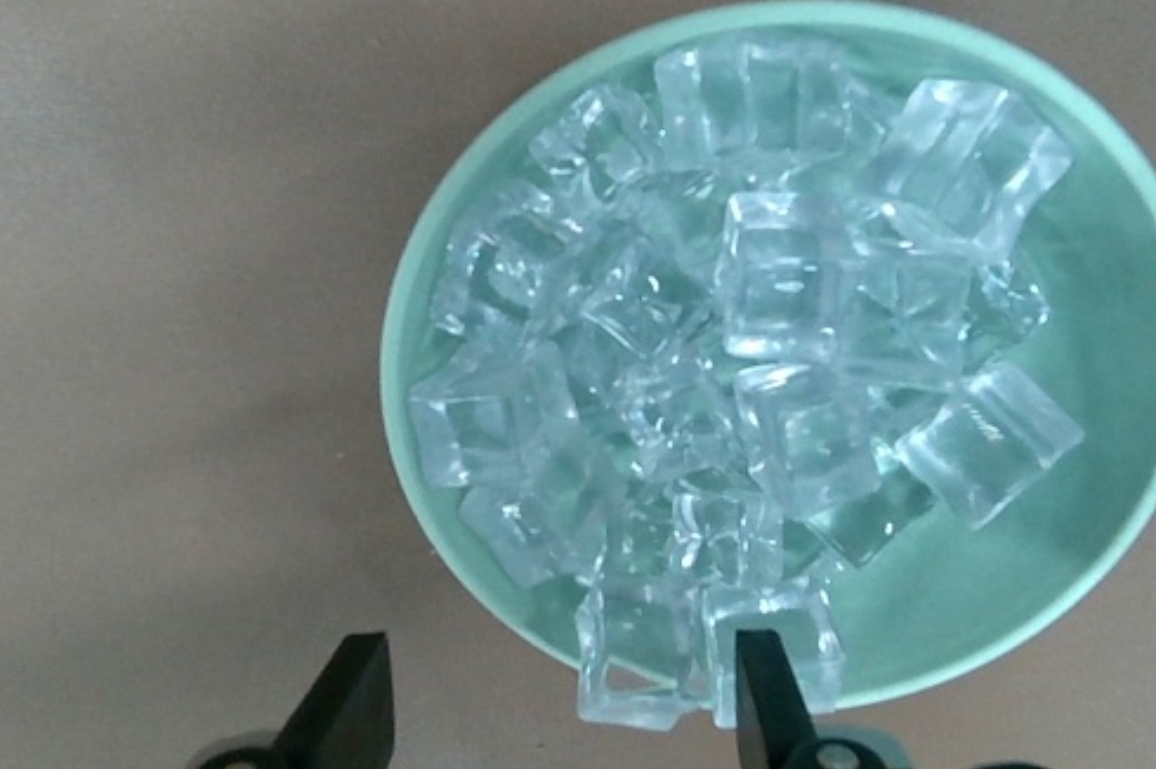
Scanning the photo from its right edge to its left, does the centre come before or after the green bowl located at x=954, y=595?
after
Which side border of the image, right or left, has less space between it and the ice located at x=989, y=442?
right
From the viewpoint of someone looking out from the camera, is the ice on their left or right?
right
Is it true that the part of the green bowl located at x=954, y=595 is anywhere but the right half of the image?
no
